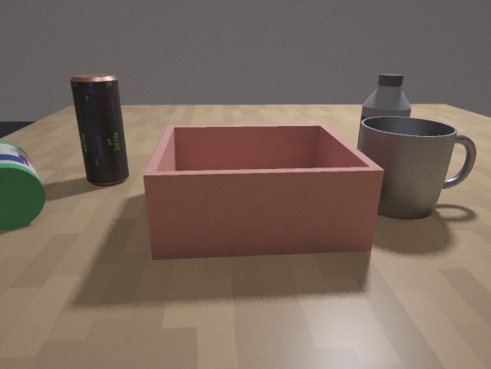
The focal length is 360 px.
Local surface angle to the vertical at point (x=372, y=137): 0 degrees
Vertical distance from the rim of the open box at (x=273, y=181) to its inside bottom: 2.7 inches
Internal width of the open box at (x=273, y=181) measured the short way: 6.0 inches
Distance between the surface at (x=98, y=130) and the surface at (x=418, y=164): 14.1 inches
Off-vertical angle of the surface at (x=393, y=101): 35 degrees
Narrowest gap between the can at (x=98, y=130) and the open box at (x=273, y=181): 2.5 inches
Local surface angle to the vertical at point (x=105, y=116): 0 degrees
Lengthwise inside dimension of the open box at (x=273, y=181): 7.0 inches
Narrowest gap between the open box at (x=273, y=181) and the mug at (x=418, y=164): 0.8 inches
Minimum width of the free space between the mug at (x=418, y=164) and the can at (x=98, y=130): 11.4 inches
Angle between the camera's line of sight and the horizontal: 22 degrees
